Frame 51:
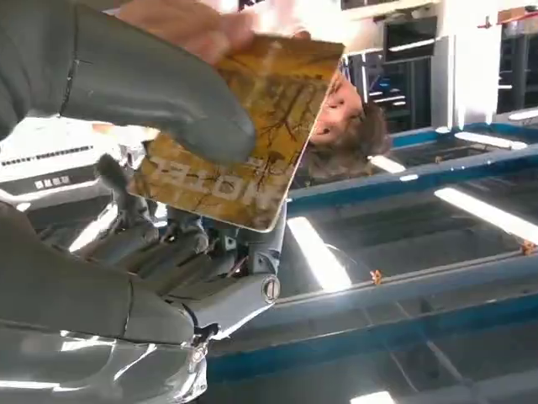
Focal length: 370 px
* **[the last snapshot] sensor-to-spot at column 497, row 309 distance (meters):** 2.43
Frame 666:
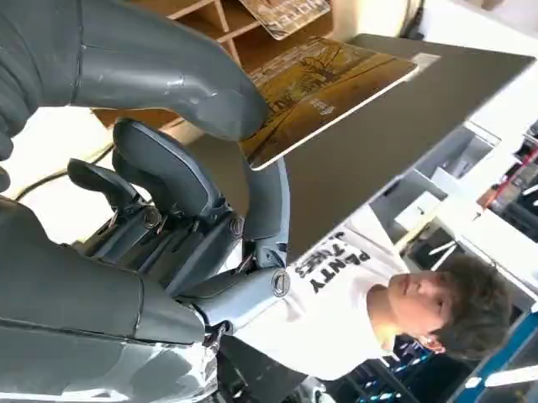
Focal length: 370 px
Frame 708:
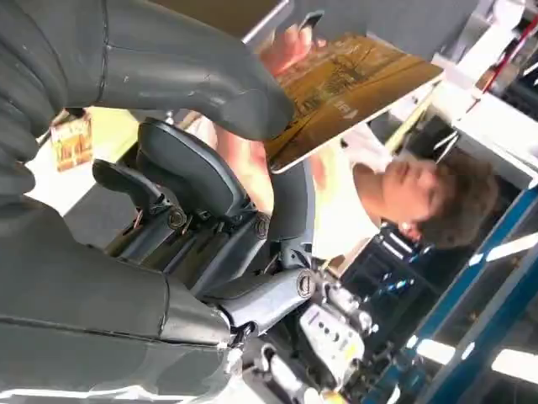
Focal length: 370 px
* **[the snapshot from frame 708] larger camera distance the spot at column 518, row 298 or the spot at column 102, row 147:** spot at column 518, row 298
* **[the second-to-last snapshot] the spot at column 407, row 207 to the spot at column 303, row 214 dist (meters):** 2.77
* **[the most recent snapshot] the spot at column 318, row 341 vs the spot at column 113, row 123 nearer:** spot at column 113, row 123
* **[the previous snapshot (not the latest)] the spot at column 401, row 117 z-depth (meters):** 0.39
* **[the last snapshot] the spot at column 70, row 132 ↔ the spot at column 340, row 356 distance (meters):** 1.70
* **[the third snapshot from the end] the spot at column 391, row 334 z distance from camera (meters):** 2.40
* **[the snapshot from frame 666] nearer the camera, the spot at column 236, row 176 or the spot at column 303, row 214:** spot at column 303, row 214
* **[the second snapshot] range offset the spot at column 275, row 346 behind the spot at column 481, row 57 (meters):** 0.37
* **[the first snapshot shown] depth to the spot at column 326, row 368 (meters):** 2.41
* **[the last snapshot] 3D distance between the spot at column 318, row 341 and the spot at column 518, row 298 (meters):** 2.92
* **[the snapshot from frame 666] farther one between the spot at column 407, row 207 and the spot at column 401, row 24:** spot at column 407, row 207
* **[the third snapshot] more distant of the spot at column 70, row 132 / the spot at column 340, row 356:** spot at column 340, row 356
